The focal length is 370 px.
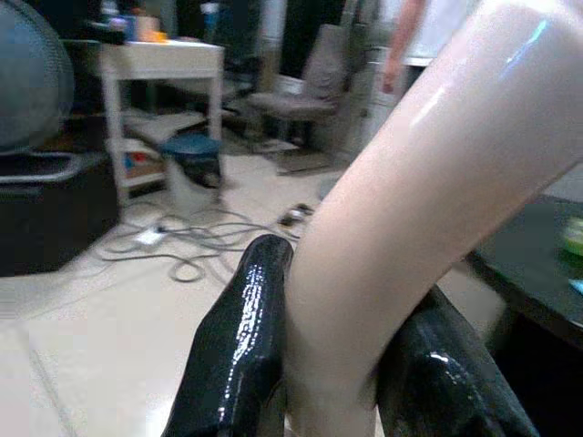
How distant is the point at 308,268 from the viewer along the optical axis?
0.065 meters

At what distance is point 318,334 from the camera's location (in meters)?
0.064

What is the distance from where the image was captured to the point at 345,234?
61 mm

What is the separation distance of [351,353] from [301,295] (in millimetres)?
13

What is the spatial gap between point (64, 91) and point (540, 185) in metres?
1.187

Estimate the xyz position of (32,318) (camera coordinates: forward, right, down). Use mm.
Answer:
(975, -683, 272)

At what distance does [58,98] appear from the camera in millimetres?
995

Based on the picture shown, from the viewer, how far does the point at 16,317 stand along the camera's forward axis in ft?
3.188

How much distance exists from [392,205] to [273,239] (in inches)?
1.31

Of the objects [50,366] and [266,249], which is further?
[50,366]

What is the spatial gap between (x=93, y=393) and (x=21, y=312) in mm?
336

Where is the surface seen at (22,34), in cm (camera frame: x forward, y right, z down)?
(93.6, -67.8, -45.7)

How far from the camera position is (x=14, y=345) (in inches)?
35.84

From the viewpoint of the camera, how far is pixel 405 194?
0.057 meters

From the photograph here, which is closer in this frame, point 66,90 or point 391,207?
point 391,207

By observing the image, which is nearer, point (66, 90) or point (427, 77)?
point (427, 77)

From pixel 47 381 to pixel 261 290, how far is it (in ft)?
3.400

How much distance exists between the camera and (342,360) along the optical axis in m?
0.065

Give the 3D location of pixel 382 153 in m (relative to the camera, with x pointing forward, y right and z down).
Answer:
(0.060, 0.015, -0.010)

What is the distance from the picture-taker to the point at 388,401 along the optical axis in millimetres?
63
